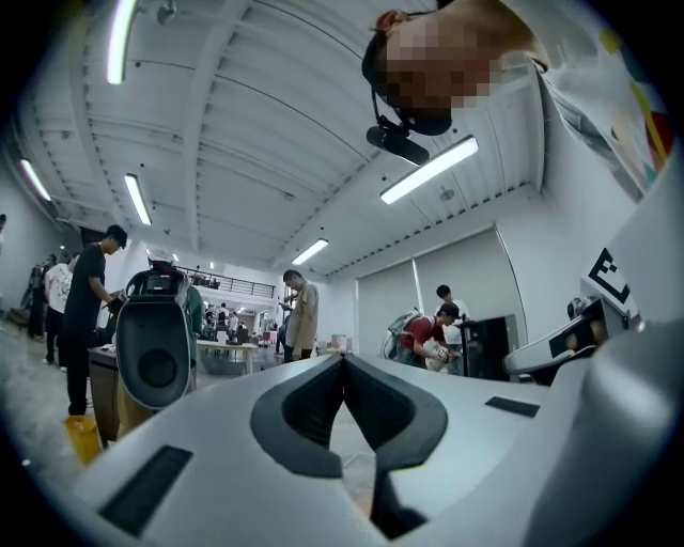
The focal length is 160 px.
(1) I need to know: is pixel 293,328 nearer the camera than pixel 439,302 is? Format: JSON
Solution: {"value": true}
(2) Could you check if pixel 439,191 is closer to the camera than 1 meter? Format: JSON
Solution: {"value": false}
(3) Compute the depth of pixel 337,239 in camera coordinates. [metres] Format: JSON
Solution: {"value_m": 3.28}
